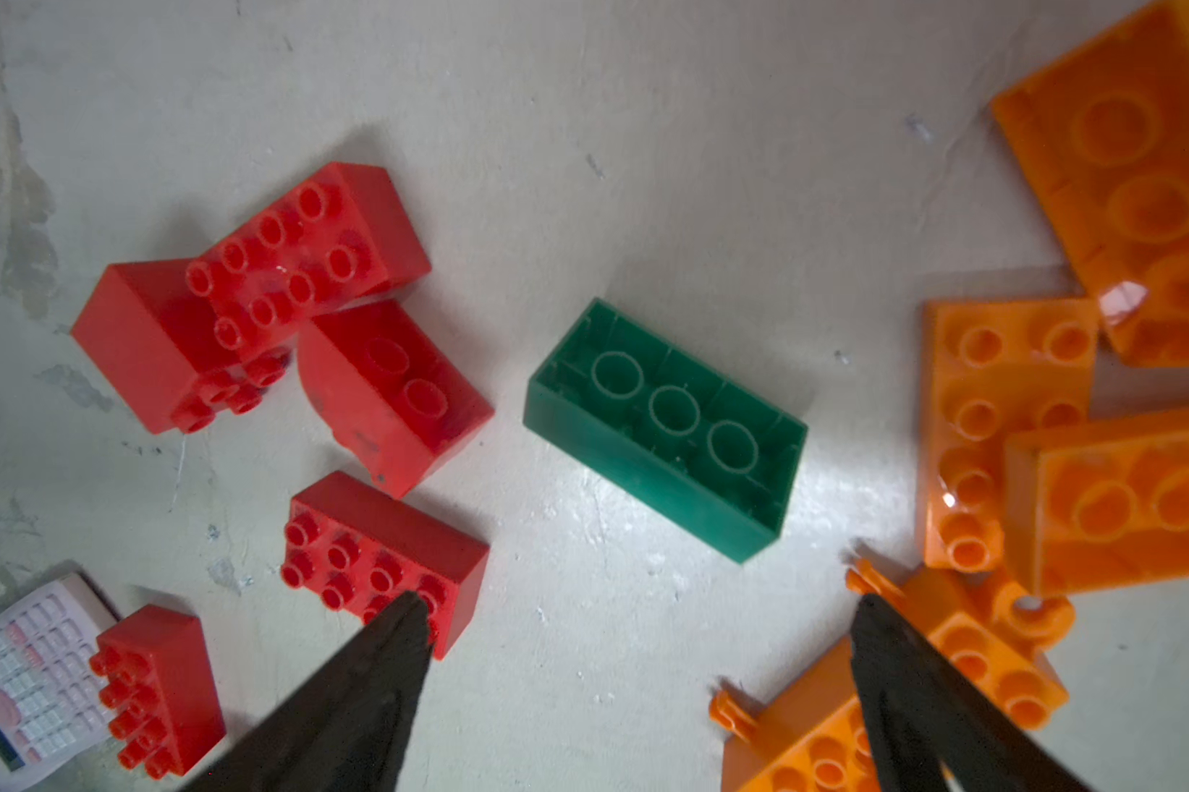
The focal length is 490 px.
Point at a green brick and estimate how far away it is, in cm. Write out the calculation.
Position in the image: (688, 440)
Endpoints: (552, 353), (787, 504)
Size in pixels = √((787 - 552)² + (504 - 353)²) = 279 px
Physical size ≈ 6.3 cm
Depth = focal length · physical size / size in pixels = 490 · 6.3 / 279 = 11.1 cm
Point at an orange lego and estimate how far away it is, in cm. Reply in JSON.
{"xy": [1147, 136], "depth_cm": 8.7}
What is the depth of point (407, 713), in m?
0.087
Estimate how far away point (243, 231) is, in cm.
14.2
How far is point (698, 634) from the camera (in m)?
0.158
